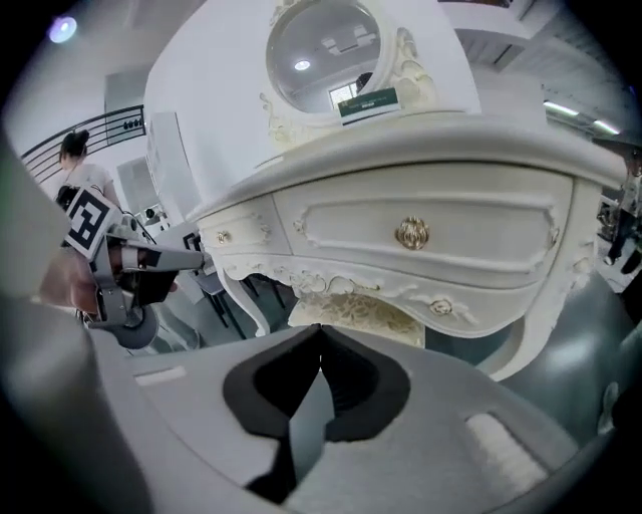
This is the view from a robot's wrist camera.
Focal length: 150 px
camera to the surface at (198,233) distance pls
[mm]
1190 millimetres

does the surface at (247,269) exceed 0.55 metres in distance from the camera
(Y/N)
N

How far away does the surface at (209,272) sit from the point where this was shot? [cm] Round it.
73 centimetres

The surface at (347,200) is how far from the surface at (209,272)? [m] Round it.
0.89 metres

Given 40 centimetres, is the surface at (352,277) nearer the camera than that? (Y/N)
Y

